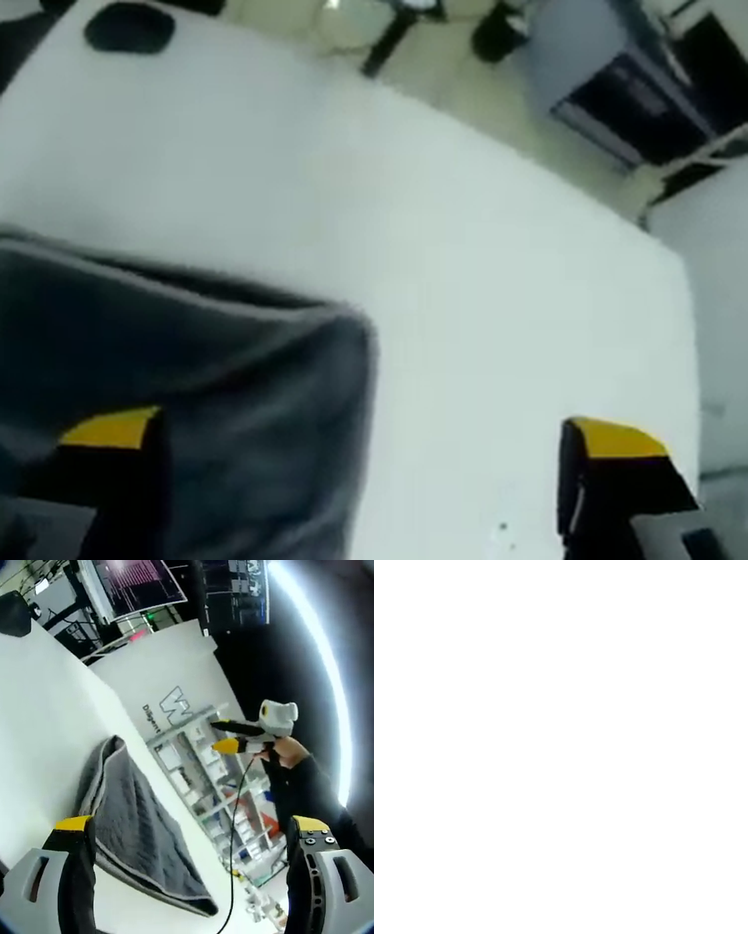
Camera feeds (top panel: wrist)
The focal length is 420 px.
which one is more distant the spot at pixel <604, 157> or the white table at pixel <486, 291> The spot at pixel <604, 157>
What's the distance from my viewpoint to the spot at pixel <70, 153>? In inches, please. 10.9 inches
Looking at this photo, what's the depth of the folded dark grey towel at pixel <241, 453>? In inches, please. 11.0 inches
